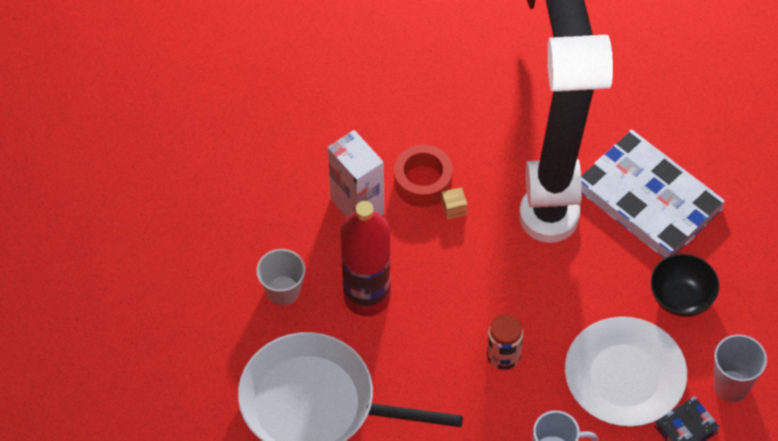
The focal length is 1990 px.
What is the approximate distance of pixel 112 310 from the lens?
12.142 feet

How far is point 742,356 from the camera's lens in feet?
11.76

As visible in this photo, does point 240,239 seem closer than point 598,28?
Yes

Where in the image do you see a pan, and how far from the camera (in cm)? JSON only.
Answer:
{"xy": [315, 391], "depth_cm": 360.8}

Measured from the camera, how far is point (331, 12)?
13.305ft

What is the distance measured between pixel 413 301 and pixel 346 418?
0.884ft

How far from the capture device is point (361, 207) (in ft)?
11.32

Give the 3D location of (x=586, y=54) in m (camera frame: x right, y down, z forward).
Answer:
(0.315, -0.264, 3.177)

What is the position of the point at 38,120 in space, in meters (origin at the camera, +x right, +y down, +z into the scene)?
(-0.690, -0.196, 3.921)

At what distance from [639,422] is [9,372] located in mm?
1143

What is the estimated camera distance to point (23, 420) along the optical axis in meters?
3.59

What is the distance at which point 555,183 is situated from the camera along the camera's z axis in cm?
360.9

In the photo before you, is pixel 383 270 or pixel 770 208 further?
pixel 770 208

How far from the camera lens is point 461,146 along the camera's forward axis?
152.97 inches

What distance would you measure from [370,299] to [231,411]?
1.055 feet

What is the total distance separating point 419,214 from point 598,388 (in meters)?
0.49

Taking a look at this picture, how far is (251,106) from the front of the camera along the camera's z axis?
3.94 meters
